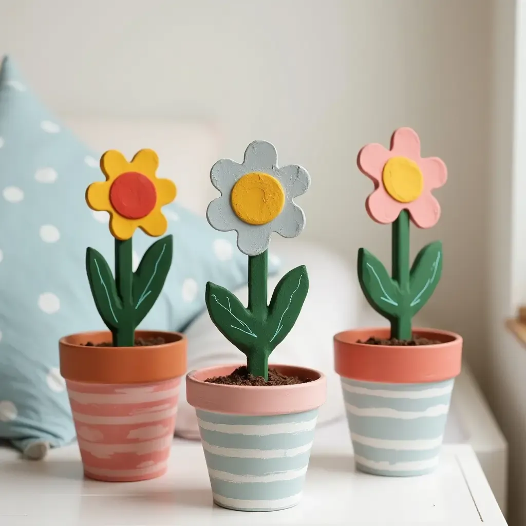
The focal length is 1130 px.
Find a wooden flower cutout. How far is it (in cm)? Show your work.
Location: (402, 179)
Endpoints: (391, 137), (424, 227)
Size in the image = √((424 − 391)² + (227 − 137)²) = 96 px
True size ≈ 7.0 cm
Depth = focal length × true size / size in the image = 1130 × 7.0 / 96 = 82.4 cm
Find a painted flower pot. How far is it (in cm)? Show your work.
Location: (123, 402)
Endpoints: (108, 332), (127, 480)
Size in the image = √((127 − 108)² + (480 − 332)²) = 149 px
True size ≈ 10.5 cm
Depth = focal length × true size / size in the image = 1130 × 10.5 / 149 = 79.6 cm
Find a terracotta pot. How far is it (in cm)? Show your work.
Location: (397, 398)
Endpoints: (390, 330), (397, 476)
Size in the image = √((397 − 390)² + (476 − 330)²) = 146 px
True size ≈ 10.4 cm
Depth = focal length × true size / size in the image = 1130 × 10.4 / 146 = 80.5 cm
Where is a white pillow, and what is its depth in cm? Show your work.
Location: (305, 335)
Endpoints: (175, 426), (354, 277)
Size in the image = √((354 − 175)² + (426 − 277)²) = 233 px
True size ≈ 20.9 cm
Depth = focal length × true size / size in the image = 1130 × 20.9 / 233 = 101.4 cm
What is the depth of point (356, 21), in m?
1.335
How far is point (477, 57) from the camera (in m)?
1.324
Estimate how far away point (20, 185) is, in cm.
96.0
